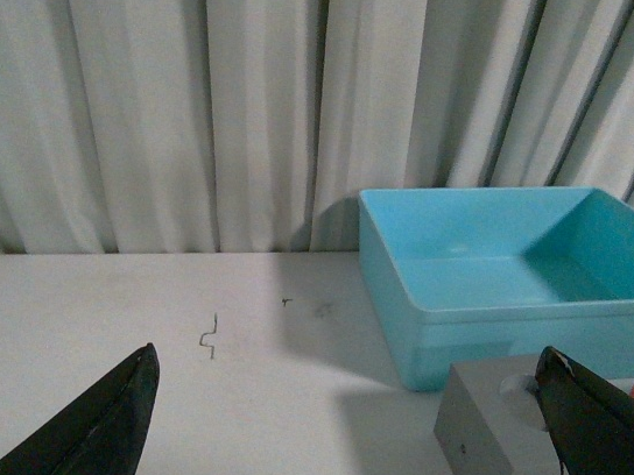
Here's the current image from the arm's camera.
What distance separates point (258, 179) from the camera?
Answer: Roughly 559mm.
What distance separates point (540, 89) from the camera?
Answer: Roughly 530mm.
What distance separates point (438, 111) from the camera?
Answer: Roughly 549mm.
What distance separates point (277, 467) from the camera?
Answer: Roughly 353mm.
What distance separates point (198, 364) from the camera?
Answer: Roughly 444mm.
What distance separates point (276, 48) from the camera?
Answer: Roughly 479mm.
